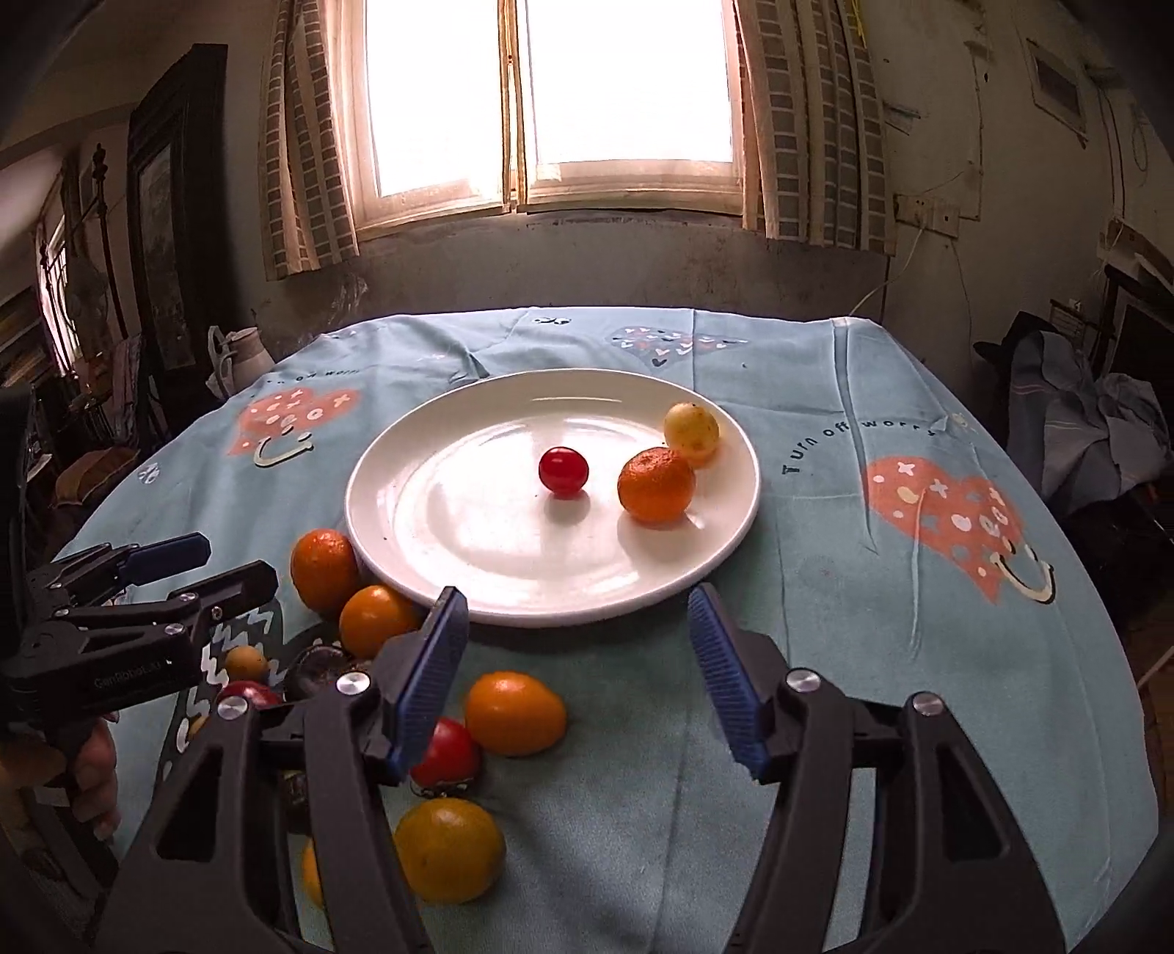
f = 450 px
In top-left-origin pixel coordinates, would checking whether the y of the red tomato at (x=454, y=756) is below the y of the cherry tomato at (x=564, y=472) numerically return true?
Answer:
no
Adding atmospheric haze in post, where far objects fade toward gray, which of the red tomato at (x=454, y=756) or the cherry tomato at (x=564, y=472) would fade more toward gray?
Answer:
the cherry tomato
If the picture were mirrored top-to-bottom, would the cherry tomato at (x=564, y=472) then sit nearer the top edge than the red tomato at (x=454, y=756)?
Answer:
no
